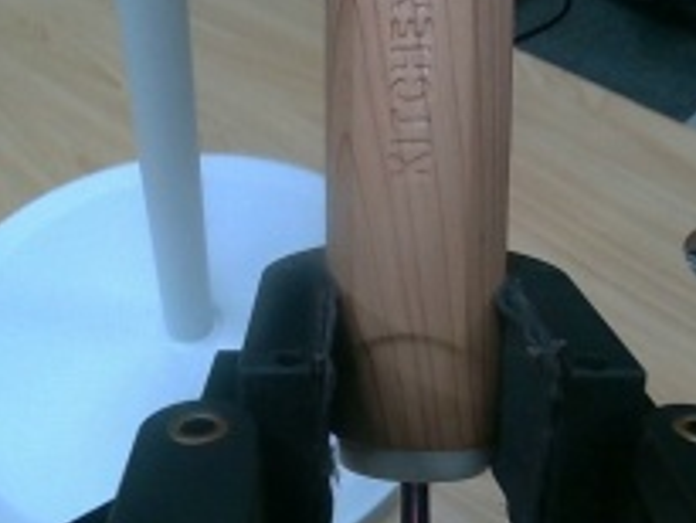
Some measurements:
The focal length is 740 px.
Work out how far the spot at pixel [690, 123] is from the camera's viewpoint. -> 136.5 cm.
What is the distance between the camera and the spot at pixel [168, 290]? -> 27.0 cm.
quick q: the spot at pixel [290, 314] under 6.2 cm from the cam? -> No.
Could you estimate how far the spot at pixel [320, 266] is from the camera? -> 10.4 cm.
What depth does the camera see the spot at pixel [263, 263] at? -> 32.1 cm.
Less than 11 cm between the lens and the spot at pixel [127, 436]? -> No.
